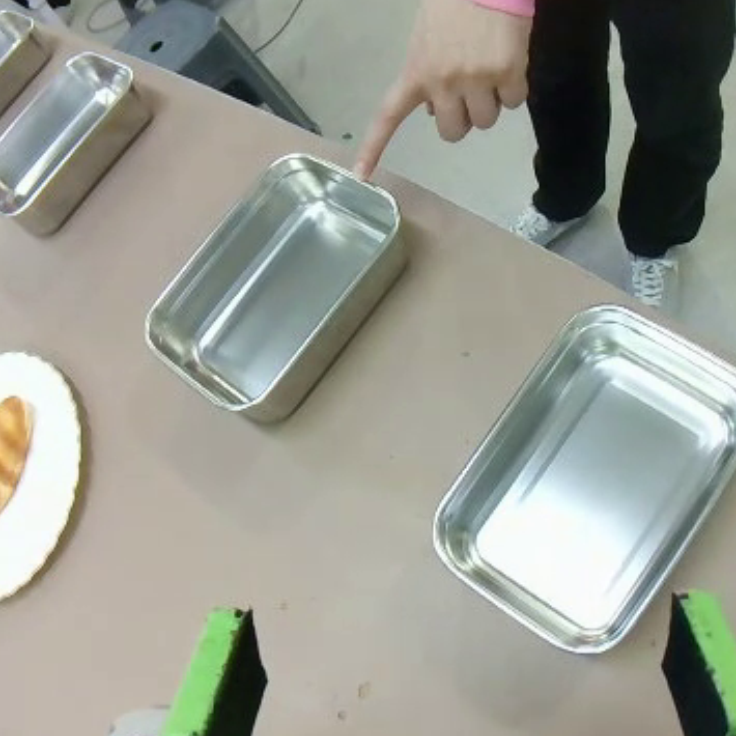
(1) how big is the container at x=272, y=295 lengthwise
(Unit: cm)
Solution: I make the container at x=272, y=295 about 19.2 cm.
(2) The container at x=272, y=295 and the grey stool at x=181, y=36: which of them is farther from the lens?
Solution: The grey stool is farther.
